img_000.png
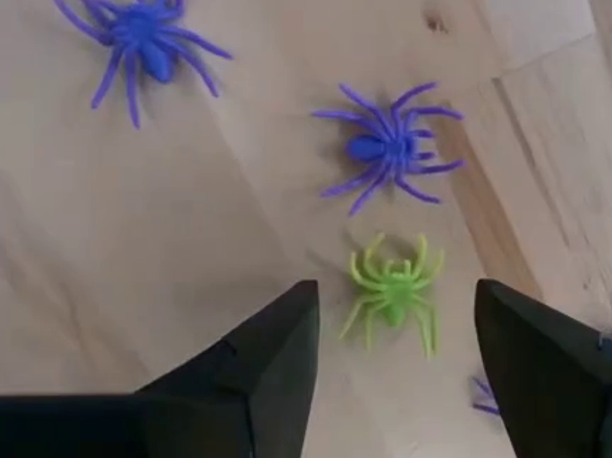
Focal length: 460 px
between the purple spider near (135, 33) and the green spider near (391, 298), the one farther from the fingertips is the purple spider.
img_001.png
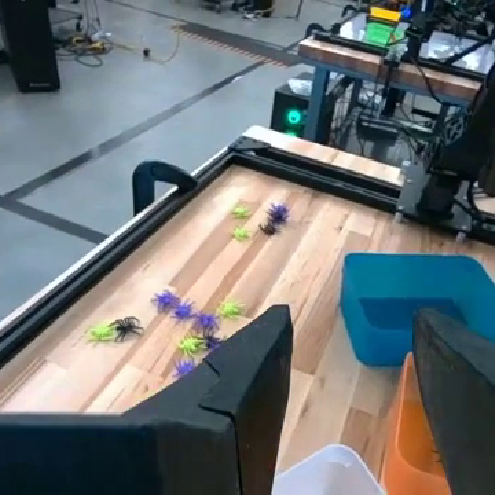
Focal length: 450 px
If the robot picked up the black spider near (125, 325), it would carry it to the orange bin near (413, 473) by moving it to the right in the frame.
